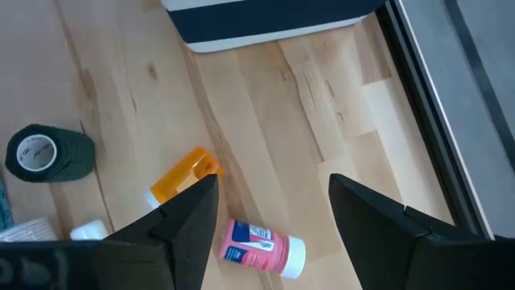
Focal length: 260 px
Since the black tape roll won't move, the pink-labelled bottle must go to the left in the image to meet it.
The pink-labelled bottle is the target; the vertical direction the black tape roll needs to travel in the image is down.
